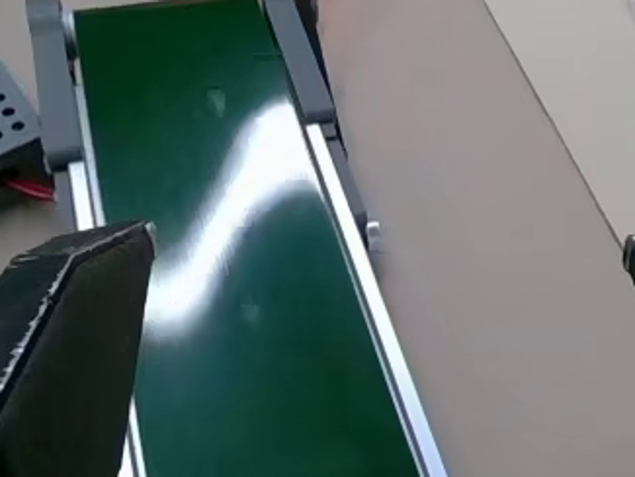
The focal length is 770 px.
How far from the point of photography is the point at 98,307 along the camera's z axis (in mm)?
80

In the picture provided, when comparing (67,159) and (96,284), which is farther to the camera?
(67,159)

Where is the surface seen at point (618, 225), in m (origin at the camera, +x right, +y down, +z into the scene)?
(0.139, -0.006, 0.353)

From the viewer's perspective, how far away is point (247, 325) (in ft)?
0.83

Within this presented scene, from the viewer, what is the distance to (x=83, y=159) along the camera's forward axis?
0.29 m

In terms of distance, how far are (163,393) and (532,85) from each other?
0.26 meters

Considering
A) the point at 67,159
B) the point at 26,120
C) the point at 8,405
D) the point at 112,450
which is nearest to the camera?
the point at 8,405

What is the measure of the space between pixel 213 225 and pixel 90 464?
20.1 cm

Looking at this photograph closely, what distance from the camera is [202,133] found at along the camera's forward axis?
0.30m

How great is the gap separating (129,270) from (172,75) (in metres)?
0.24

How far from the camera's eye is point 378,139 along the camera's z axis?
1.225 ft

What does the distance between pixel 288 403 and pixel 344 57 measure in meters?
0.22

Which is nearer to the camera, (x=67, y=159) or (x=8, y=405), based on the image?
(x=8, y=405)

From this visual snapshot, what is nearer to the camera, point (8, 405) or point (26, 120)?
point (8, 405)

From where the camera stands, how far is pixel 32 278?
7.2 cm

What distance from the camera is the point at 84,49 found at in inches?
12.45

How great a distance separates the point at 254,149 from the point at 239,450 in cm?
11.9

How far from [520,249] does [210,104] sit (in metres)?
0.15

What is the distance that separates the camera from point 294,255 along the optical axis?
0.892 feet

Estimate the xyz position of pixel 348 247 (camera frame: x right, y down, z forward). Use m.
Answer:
(0.011, 0.003, 0.277)

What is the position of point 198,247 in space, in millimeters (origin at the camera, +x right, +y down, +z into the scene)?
(-41, 3, 269)

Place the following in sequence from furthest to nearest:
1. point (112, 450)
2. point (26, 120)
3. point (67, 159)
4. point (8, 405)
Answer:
point (26, 120)
point (67, 159)
point (112, 450)
point (8, 405)

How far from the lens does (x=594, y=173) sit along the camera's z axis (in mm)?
369
